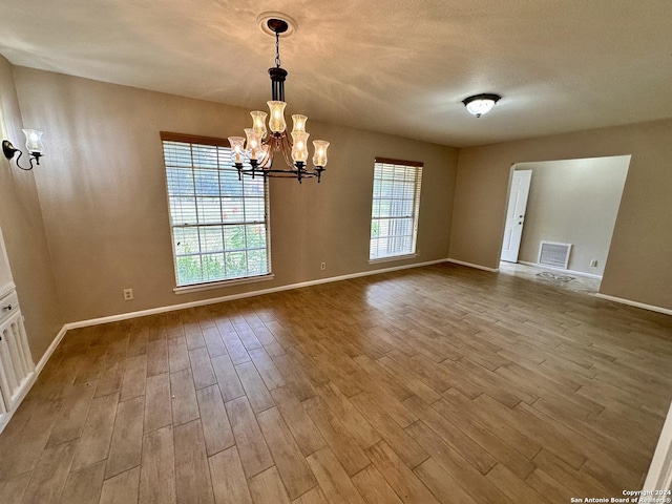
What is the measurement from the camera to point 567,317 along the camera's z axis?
3260mm

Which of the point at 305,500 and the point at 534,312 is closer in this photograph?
the point at 305,500

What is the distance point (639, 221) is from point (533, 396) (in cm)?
345

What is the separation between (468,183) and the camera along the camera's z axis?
556cm

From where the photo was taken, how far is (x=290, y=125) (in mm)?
3650

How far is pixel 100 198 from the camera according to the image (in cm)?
270

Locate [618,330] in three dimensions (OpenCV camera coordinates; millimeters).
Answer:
(3255, 900, 2969)

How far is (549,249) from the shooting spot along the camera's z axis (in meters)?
5.62

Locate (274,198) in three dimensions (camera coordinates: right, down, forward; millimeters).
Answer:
(-867, -749, 3645)

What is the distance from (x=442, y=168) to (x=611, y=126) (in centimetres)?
245

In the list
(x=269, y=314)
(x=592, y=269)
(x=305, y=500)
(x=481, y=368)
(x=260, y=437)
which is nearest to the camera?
(x=305, y=500)

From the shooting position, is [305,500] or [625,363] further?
[625,363]

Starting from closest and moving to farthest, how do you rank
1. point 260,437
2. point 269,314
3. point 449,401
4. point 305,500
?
point 305,500 < point 260,437 < point 449,401 < point 269,314

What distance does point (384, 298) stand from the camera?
377cm

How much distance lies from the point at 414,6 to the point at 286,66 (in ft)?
3.74

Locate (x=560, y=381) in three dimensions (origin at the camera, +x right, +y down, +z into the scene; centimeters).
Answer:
(183, 106, 210)

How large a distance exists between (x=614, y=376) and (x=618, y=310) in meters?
2.05

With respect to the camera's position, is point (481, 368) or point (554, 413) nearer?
point (554, 413)

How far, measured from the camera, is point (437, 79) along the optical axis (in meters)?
2.37

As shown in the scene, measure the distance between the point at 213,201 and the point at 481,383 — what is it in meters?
3.45

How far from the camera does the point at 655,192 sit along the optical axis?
340cm

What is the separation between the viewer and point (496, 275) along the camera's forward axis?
5039 millimetres

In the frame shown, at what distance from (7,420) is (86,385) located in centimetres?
38
